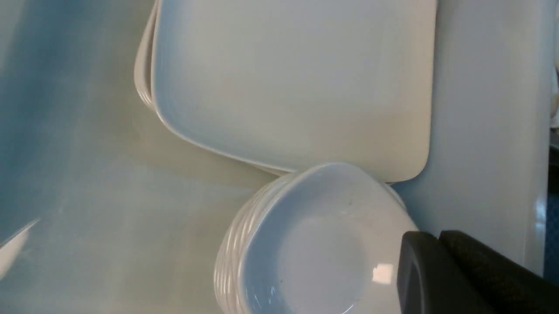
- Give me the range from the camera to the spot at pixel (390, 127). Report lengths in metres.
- 0.34m
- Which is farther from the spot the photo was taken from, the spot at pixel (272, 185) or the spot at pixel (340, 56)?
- The spot at pixel (340, 56)
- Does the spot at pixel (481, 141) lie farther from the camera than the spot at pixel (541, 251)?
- Yes
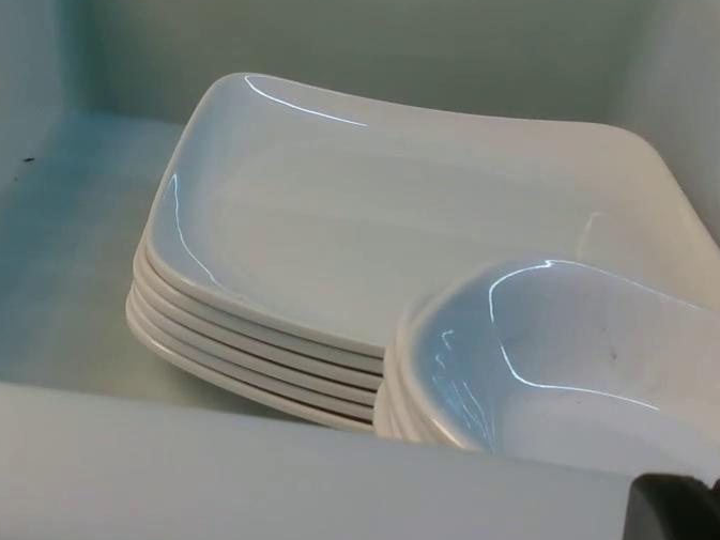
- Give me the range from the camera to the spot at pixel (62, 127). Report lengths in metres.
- 0.57m
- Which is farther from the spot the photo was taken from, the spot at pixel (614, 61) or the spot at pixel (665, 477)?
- The spot at pixel (614, 61)
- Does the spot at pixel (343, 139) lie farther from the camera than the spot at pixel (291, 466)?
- Yes
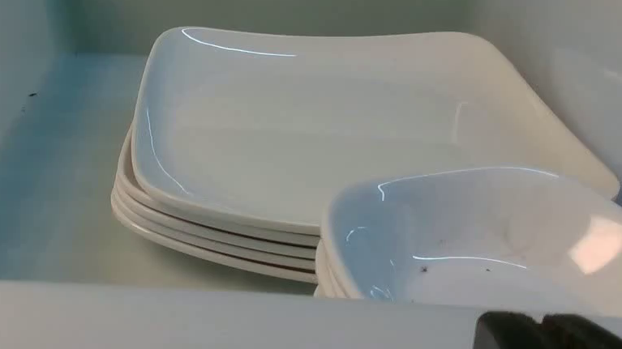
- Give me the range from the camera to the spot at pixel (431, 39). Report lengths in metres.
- 0.51m
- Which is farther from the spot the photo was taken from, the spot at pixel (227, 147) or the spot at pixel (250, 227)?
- The spot at pixel (227, 147)
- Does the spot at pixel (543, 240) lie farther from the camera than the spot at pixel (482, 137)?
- No
